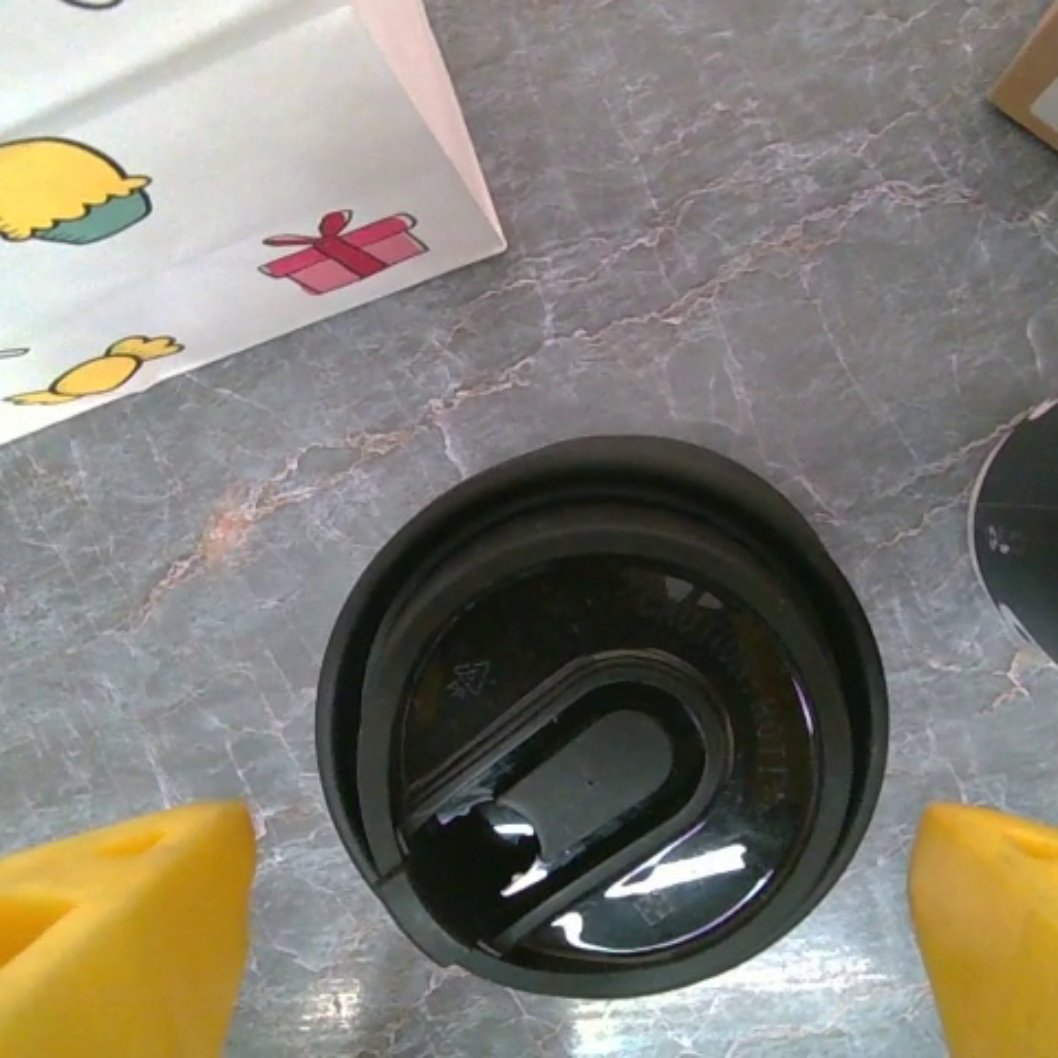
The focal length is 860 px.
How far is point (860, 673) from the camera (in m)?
0.138
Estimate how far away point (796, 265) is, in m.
0.200
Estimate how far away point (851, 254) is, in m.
0.198
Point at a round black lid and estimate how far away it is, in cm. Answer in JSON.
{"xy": [605, 688], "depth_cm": 12.3}
